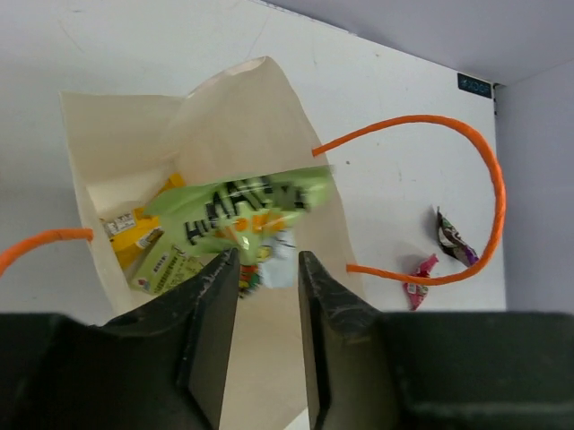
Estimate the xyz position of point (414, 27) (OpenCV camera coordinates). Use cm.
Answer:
(22.0, -31.2, 56.9)

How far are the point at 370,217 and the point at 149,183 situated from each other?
341 mm

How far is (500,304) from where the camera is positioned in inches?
27.64

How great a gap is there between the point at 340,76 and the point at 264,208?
47.2 centimetres

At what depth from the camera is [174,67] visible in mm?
443

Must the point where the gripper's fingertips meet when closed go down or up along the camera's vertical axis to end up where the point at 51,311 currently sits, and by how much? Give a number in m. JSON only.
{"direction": "down", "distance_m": 0.082}

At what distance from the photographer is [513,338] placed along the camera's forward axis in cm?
3.3

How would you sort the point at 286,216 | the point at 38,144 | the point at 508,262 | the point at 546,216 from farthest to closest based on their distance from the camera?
the point at 508,262 → the point at 546,216 → the point at 38,144 → the point at 286,216

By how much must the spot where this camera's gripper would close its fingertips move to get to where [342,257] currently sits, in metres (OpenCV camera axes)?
(0.045, 0.008, 0.076)

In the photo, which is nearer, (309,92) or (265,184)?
(265,184)

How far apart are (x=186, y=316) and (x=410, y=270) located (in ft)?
1.893

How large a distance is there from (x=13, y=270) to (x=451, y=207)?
668 millimetres

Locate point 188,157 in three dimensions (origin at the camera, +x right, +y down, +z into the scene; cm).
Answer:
(-9.6, -6.4, 37.0)

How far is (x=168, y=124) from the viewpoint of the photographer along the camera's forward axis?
22.1 cm

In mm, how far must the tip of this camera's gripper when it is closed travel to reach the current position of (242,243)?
17

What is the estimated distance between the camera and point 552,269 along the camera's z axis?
681mm

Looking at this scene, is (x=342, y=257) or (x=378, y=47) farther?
(x=378, y=47)

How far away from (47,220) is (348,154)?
0.413 meters

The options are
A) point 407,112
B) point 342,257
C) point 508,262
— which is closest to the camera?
point 342,257

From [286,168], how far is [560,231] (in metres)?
0.687

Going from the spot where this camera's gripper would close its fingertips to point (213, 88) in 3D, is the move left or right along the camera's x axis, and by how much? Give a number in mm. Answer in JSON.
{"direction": "left", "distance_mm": 32}

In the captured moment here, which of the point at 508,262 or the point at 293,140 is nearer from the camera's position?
the point at 293,140

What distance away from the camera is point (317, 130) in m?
0.532

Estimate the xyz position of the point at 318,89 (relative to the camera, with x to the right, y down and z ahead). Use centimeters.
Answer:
(5.9, -19.9, 54.0)

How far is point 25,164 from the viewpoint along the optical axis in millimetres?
365

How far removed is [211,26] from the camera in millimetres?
469

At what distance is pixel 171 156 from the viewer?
1.272 feet
